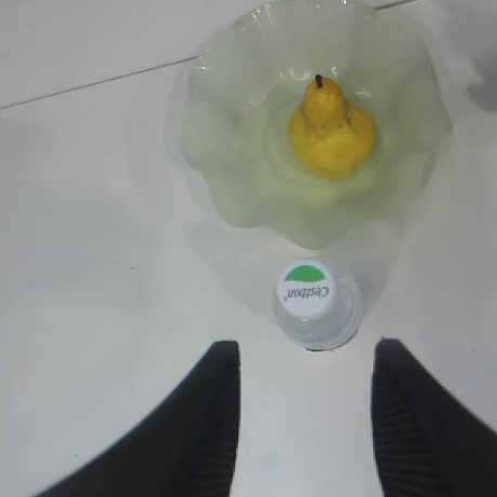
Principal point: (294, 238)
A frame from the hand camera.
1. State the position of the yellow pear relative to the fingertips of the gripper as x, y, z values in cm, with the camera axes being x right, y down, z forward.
(2.6, -11.7, 29.3)
